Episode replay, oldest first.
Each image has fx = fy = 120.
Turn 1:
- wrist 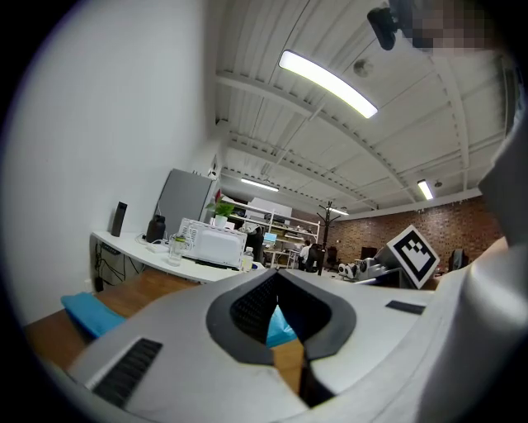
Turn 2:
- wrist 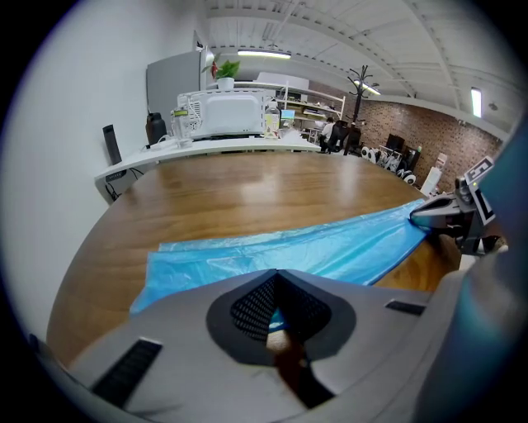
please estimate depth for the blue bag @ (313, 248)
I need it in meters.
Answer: About 0.14 m.
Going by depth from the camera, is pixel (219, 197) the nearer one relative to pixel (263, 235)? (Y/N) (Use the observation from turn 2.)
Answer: N.
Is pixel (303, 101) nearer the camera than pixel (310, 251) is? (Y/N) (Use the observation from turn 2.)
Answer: N.
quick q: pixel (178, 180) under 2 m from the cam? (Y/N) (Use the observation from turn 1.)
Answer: Y.
